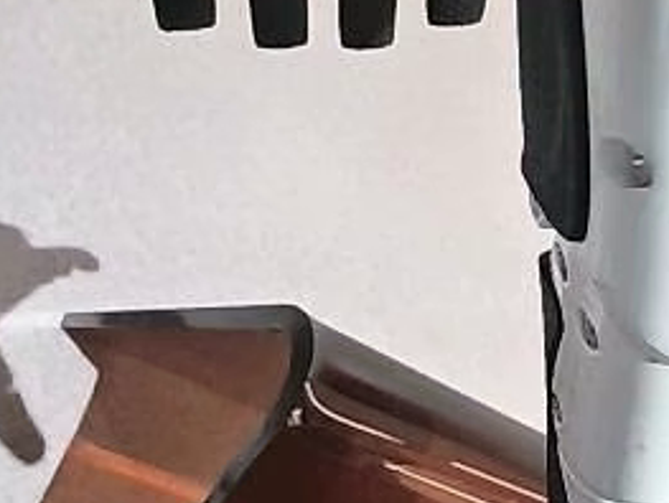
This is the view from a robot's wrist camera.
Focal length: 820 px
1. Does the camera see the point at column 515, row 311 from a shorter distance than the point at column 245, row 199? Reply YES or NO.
NO
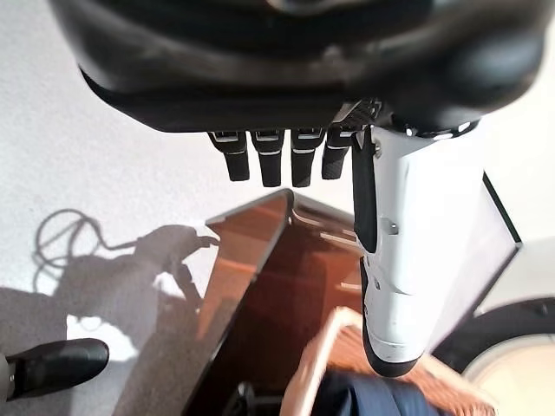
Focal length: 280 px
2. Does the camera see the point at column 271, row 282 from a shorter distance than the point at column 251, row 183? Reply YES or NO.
YES
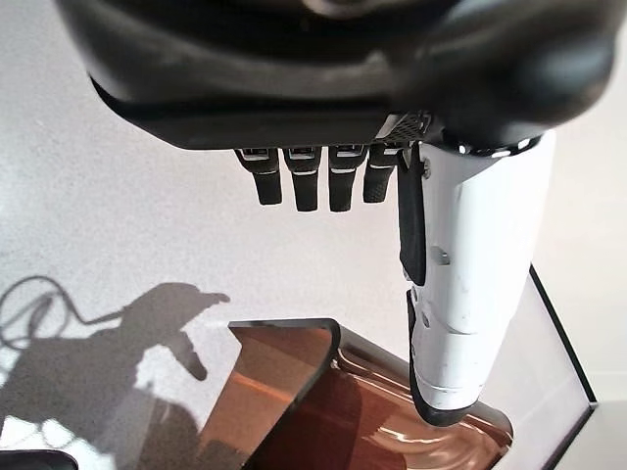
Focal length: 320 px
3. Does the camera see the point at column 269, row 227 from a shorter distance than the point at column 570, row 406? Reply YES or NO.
YES
